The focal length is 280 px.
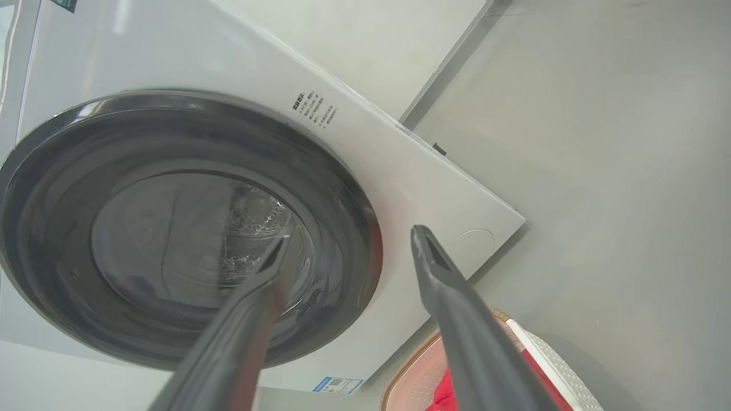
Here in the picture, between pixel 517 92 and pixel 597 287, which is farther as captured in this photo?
pixel 517 92

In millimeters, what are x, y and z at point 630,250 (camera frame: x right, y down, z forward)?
(378, 32, 388)

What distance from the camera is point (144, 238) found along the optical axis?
0.403 metres

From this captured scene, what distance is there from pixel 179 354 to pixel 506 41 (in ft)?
3.620

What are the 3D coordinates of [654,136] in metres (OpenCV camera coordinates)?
(0.441, -0.141, 0.407)

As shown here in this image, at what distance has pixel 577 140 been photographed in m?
0.514

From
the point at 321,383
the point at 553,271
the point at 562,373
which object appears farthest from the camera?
the point at 321,383

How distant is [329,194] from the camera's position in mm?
380

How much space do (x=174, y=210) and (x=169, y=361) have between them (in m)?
0.287

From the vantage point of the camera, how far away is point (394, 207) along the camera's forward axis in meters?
0.442

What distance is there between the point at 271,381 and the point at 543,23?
1100mm

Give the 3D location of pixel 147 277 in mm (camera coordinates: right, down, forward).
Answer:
(-349, 79, 440)

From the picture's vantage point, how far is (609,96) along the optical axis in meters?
0.488

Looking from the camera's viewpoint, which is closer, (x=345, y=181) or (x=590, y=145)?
(x=345, y=181)

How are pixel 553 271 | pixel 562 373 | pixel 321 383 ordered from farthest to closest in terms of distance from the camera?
pixel 321 383 → pixel 553 271 → pixel 562 373

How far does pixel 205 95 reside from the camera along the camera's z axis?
11.65 inches

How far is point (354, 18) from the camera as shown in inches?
30.54

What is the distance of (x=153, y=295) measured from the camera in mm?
454

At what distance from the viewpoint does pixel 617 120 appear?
0.463 m

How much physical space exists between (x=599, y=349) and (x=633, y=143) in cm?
32.4

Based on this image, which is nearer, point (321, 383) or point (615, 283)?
point (615, 283)

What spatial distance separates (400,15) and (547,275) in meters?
0.792

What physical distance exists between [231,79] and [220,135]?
0.062 m
